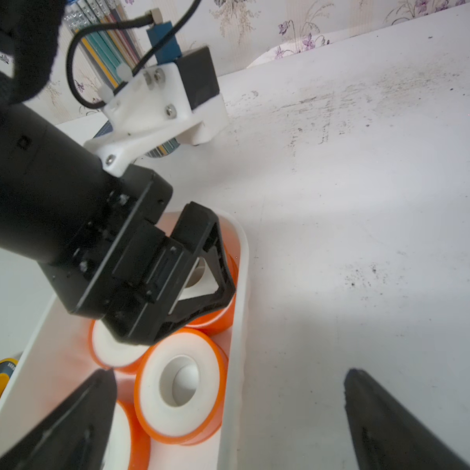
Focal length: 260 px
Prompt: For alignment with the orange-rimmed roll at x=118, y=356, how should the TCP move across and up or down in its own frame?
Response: Left: 8.7 cm / down: 9.1 cm.

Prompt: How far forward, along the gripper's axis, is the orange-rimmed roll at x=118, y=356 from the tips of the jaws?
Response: 8.6 cm.

